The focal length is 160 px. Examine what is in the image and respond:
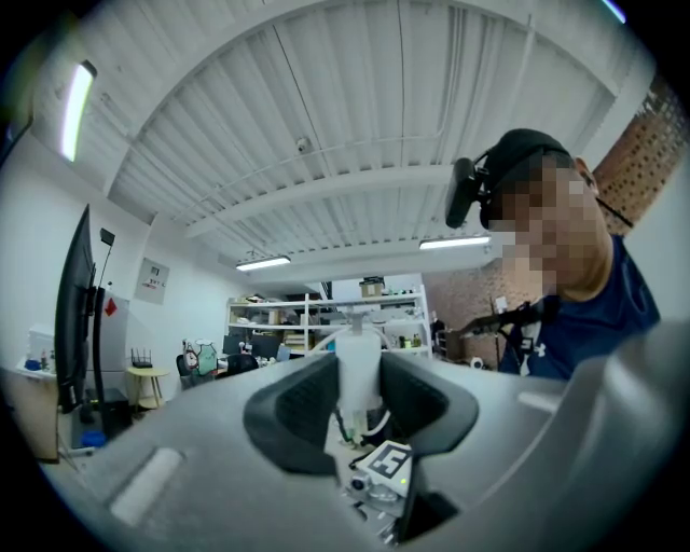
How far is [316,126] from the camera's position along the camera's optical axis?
105.2 cm

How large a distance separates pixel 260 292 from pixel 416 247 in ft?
13.097

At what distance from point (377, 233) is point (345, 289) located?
2.941 metres

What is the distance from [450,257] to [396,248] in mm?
1164

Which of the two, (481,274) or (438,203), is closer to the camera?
(438,203)

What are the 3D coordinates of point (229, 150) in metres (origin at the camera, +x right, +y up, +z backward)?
(-1.168, 1.176, -1.096)

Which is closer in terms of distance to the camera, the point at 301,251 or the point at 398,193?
the point at 398,193

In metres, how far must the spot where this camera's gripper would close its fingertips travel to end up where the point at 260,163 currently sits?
1.916

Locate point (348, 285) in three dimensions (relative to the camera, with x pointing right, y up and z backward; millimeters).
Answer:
(-109, -363, -5251)

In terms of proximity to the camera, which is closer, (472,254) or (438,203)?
(438,203)

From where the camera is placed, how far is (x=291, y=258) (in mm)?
3200

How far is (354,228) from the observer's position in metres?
2.481

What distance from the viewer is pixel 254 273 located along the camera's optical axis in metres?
3.704

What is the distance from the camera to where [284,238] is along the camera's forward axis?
2.651 m

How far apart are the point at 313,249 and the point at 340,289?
8.044 feet

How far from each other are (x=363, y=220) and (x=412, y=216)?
0.716m

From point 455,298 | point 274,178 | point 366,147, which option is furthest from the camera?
point 455,298

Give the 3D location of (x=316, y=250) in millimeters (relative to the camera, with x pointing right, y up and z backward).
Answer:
(-701, 460, -3124)

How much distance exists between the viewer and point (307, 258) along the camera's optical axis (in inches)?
123.52

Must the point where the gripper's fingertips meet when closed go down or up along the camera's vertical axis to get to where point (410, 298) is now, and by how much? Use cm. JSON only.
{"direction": "down", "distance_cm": 33.3}

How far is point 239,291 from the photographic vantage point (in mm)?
3335

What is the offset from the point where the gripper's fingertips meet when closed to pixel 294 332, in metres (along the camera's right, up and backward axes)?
(-1.018, -0.982, -2.574)

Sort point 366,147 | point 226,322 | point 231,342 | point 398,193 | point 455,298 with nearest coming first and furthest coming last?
point 366,147 < point 398,193 < point 231,342 < point 226,322 < point 455,298

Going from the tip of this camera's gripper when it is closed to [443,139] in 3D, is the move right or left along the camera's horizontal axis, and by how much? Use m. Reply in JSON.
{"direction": "right", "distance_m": 0.833}

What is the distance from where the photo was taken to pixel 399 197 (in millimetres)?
1891

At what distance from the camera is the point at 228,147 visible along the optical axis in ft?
3.491

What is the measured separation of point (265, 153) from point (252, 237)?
167.7 cm
